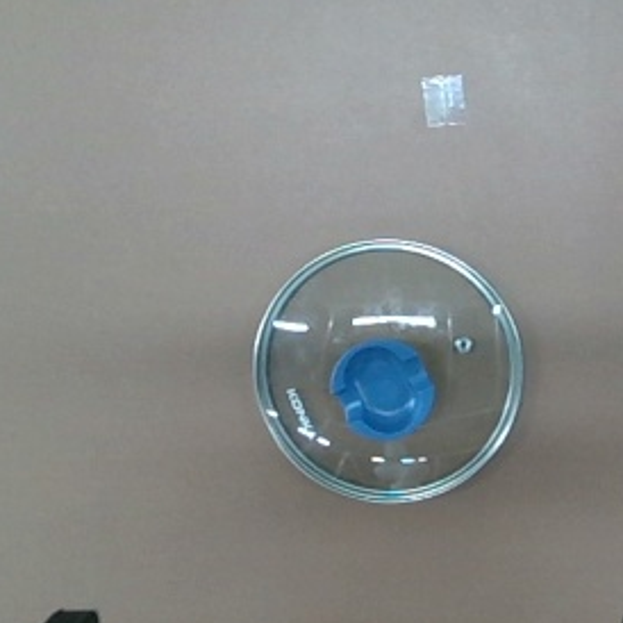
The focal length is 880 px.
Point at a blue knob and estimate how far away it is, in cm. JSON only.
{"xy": [380, 385], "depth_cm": 51.8}
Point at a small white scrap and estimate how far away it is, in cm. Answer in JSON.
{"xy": [442, 89], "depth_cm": 54.1}
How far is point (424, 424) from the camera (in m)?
0.571
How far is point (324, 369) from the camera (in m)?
0.568
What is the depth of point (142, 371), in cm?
57.3
